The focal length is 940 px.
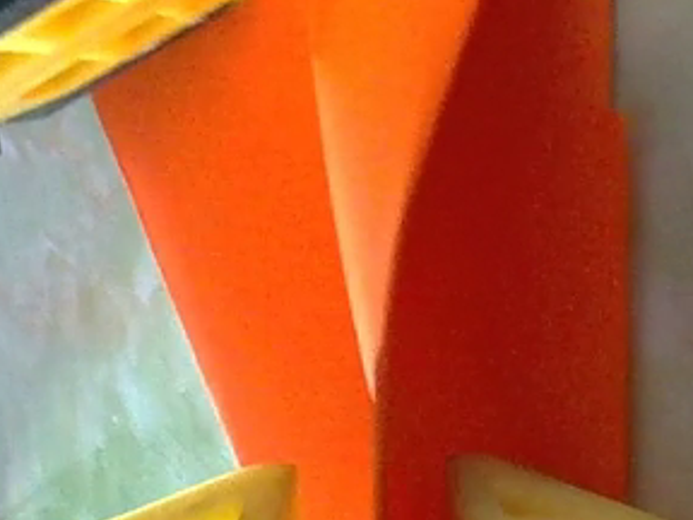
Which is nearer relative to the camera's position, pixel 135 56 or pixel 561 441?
pixel 561 441

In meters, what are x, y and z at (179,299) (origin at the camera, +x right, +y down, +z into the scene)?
(-0.026, 0.006, 0.146)

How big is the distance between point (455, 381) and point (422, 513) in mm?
15

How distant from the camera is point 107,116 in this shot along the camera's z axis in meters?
0.152

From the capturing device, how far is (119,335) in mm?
189

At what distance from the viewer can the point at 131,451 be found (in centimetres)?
19.3

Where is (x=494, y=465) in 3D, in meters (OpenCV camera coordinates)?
(0.014, 0.019, 0.090)

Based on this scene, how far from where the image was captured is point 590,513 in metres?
0.080

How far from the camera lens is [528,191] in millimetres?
89

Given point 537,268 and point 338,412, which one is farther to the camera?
point 338,412

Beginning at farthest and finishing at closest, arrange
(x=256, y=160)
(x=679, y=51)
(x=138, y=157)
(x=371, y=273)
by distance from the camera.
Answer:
(x=138, y=157) > (x=256, y=160) > (x=371, y=273) > (x=679, y=51)

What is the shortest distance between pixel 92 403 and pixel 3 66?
124 millimetres

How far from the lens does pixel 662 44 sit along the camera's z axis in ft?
0.253

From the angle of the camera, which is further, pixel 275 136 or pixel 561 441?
pixel 275 136

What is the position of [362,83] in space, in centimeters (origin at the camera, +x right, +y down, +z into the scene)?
(0.2, -2.0, 10.4)

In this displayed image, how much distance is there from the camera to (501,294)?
0.093 meters

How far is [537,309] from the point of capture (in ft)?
0.299

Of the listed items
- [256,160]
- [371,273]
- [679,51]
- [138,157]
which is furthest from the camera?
[138,157]

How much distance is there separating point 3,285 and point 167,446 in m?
0.098

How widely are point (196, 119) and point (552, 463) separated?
0.233ft

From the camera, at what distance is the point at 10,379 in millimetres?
259
